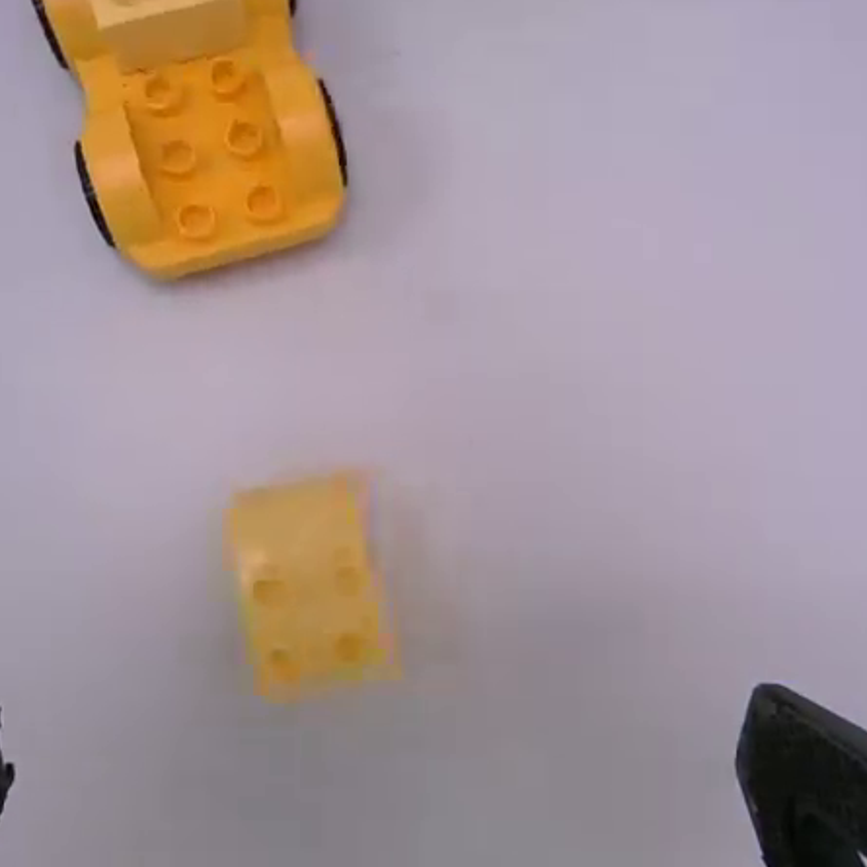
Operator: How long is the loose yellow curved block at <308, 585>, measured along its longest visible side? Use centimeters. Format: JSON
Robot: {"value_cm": 4.8}
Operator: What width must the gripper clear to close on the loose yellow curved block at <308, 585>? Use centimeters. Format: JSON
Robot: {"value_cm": 3.2}
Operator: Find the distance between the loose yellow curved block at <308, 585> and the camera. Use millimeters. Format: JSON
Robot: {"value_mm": 170}
